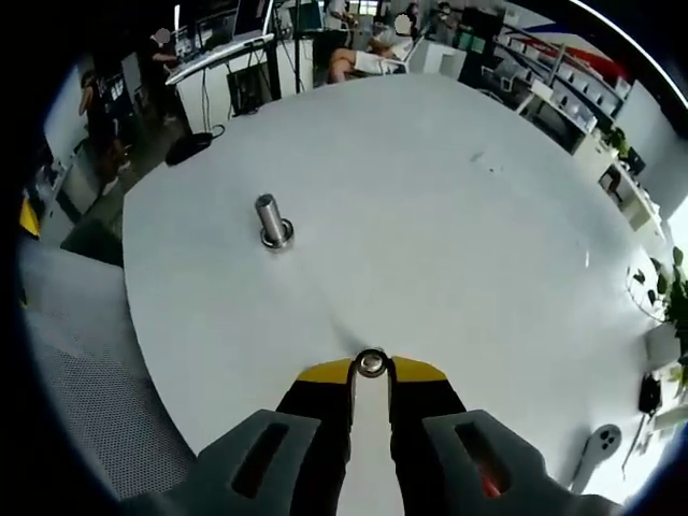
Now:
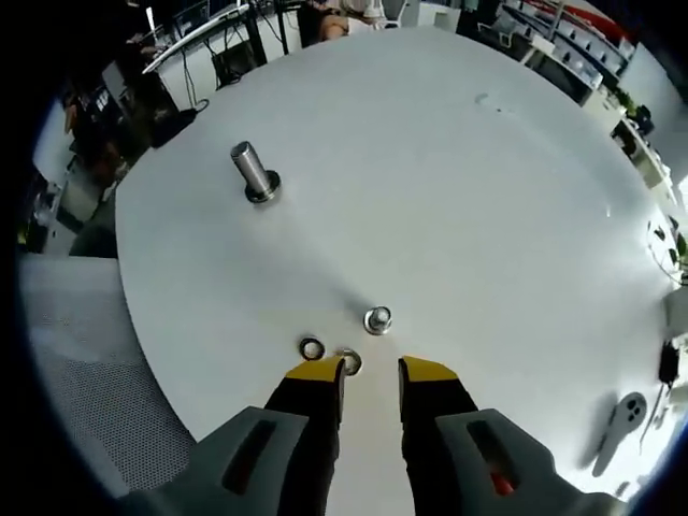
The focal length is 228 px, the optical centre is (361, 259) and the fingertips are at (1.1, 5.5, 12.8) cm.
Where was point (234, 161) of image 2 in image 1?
[257, 210]
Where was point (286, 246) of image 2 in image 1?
[295, 290]
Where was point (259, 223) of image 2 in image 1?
[271, 268]
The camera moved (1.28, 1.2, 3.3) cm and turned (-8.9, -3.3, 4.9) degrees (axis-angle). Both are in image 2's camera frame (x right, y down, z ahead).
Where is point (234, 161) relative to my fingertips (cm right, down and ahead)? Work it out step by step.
Match in image 1: (257, 210)
Lens distortion: too large to triangulate
Estimated depth ≈ 13.9 cm
Right of the camera ≈ -9.4 cm
Down from the camera ≈ -7.2 cm
Offset = (right, down, depth) − fingertips = (-9.4, -7.2, 13.9) − (1.1, 5.5, 12.8) = (-10.5, -12.7, 1.1) cm
Between the fingers? no
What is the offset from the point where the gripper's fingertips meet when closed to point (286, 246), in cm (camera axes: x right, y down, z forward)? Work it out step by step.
Match in image 1: (295, 290)
Lens distortion: small
Without the rotation = (295, 290) rotated by (8.9, 3.3, -4.9) degrees = (311, 259)
Parallax in x = 311 − 286 = 25 px
Pixels from centre = 311 − 361 = -50 px
Depth = (focal length × move right − pixels from centre × move ahead) / parallax = (228 × 1.28 − (-50) × 3.3) / 25 = (291.84 − (-165)) / 25 = 456.84 / 25 = 18.3 cm
Right of the camera ≈ -6.3 cm
Down from the camera ≈ -1.0 cm
Offset = (right, down, depth) − fingertips = (-6.3, -1.0, 18.3) − (1.1, 5.5, 12.8) = (-7.4, -6.5, 5.5) cm
Between the fingers? no
